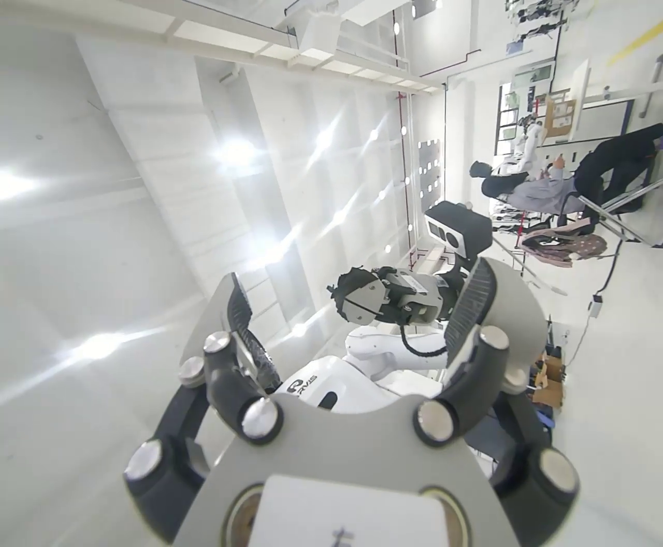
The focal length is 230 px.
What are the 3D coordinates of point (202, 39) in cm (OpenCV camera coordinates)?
(-247.3, -359.6, 383.9)

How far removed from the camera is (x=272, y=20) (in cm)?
438.4

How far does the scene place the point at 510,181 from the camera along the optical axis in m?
2.107

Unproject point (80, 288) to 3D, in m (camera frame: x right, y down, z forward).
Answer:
(-3.940, 0.472, 3.353)

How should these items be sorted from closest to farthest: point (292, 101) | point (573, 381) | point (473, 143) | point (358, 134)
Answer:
point (573, 381), point (292, 101), point (358, 134), point (473, 143)

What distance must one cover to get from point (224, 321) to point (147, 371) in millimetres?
5309

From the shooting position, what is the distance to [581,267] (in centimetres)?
317.4

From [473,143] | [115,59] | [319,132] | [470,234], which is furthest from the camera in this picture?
[473,143]

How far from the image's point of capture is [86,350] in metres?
3.394

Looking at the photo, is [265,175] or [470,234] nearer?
[470,234]

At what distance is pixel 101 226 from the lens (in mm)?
3492

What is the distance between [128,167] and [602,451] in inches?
270.06

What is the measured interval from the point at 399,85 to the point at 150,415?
369.42 inches

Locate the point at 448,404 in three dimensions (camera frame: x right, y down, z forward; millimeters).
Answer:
(26, 41, 63)

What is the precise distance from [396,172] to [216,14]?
17.516ft

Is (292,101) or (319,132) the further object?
(319,132)

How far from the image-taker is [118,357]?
3589 millimetres

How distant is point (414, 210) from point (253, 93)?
5.510m

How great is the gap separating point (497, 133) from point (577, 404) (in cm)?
655.7

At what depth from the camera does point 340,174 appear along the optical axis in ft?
19.573

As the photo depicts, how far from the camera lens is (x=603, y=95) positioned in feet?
5.971

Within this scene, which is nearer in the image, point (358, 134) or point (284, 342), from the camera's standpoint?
point (284, 342)

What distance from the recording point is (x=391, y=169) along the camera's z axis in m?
7.290
